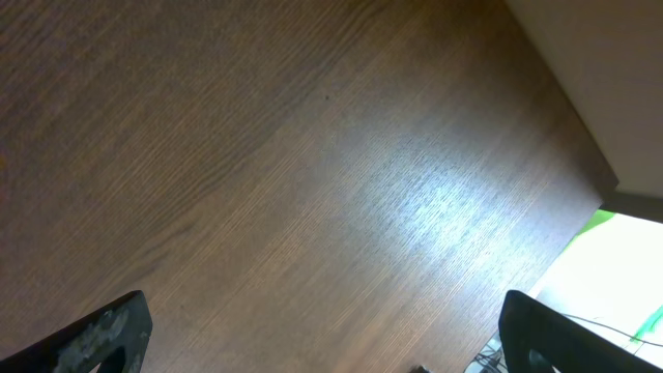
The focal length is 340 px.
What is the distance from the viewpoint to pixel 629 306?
0.80 m

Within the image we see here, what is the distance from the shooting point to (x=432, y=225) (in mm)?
376

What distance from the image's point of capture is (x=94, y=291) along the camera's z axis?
0.957ft

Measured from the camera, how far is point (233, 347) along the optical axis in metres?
0.34

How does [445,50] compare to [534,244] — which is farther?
[534,244]

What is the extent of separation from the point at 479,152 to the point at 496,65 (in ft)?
0.31

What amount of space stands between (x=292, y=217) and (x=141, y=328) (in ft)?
0.79

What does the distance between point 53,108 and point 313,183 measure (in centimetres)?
21.9

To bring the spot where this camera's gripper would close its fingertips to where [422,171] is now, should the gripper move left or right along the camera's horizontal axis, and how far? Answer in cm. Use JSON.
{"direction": "right", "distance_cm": 10.0}

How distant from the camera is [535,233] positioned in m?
0.42

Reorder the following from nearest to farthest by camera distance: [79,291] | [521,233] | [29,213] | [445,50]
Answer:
1. [29,213]
2. [79,291]
3. [445,50]
4. [521,233]

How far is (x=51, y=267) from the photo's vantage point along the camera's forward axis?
0.915 ft

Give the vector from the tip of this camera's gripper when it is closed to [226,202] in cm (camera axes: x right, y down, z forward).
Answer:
(-9.4, -1.9, 21.4)

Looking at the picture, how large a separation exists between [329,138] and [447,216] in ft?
0.54

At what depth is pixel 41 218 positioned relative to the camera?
270mm

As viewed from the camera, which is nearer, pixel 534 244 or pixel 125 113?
pixel 125 113

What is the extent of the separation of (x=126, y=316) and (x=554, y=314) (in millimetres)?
102

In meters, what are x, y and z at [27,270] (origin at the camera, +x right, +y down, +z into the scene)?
(-0.248, 0.071, 0.275)

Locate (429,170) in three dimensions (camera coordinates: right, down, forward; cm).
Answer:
(10.8, -1.6, 36.1)

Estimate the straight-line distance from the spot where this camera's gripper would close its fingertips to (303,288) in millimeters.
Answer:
263

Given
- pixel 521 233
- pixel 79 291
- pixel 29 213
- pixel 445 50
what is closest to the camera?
pixel 29 213

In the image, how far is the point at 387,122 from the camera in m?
0.34

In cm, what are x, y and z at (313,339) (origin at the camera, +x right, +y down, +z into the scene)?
(-1.6, 16.6, 36.1)

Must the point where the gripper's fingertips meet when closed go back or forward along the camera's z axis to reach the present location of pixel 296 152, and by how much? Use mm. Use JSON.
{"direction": "forward", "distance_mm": 224}

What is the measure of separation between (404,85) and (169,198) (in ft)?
0.81

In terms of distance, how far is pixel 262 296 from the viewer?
336 mm

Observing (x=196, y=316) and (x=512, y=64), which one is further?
(x=512, y=64)
